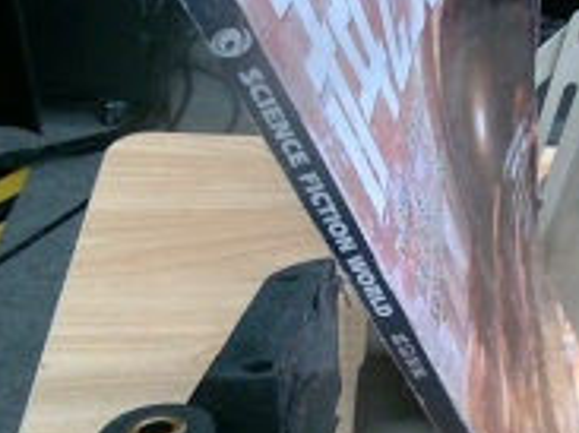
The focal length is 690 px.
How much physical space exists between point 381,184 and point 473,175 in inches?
3.62

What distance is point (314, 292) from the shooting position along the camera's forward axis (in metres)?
0.094

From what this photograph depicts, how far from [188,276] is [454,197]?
0.218m

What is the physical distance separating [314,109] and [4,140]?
1506 mm

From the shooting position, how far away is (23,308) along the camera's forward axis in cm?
117.4

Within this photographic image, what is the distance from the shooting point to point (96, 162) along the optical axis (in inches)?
58.08

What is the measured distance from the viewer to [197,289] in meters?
0.360

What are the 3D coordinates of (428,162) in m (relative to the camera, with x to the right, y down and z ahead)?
(0.032, -0.012, 0.155)

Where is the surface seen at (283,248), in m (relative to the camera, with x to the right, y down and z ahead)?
(-0.002, 0.018, 0.383)

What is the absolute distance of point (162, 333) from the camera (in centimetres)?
33.9

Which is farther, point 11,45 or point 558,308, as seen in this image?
point 11,45

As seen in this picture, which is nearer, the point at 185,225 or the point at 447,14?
the point at 447,14

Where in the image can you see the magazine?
(438, 213)

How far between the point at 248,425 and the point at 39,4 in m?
1.496

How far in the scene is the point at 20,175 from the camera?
1.410 m

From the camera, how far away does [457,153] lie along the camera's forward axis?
18.7cm

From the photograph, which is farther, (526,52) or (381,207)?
(526,52)

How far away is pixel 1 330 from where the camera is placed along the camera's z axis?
114.0 centimetres
